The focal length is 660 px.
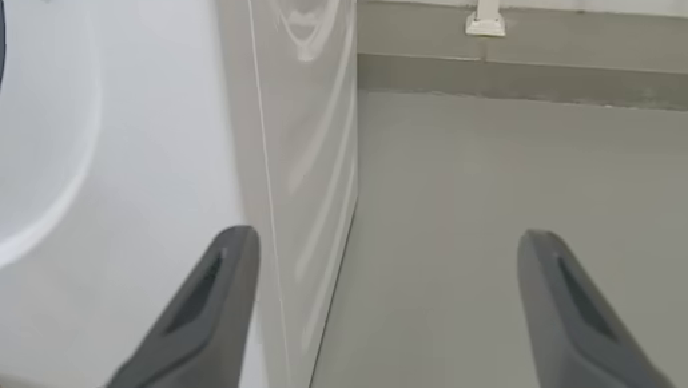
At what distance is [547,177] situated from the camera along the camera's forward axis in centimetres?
90.5

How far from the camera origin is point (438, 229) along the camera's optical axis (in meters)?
0.818

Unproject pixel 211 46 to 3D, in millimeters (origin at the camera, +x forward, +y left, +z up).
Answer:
(314, 64, 71)

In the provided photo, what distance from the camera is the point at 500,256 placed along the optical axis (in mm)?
777

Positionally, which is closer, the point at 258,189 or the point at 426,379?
the point at 258,189

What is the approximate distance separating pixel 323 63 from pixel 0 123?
25.6 cm

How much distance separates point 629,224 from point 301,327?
470mm

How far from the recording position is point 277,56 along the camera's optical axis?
0.403 metres

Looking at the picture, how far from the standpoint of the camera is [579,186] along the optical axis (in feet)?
2.893

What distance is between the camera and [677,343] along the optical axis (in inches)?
26.02

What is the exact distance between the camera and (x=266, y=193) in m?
0.412

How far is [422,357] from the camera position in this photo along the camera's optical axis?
662 millimetres

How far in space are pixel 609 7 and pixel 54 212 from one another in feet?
3.507

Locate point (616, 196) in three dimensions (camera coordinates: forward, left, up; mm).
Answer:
(864, -357, -3)

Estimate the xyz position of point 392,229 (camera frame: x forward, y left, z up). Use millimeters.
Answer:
(820, -58, -43)

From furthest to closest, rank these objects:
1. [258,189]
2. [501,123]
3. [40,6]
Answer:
[501,123]
[258,189]
[40,6]

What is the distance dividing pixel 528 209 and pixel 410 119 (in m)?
0.273

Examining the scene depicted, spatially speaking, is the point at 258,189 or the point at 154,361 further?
the point at 258,189

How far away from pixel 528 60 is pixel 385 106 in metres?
0.245

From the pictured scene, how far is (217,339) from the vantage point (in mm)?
79

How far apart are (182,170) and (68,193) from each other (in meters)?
0.080

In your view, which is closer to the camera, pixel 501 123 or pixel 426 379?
pixel 426 379

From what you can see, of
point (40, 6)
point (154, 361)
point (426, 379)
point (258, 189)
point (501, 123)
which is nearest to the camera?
point (154, 361)
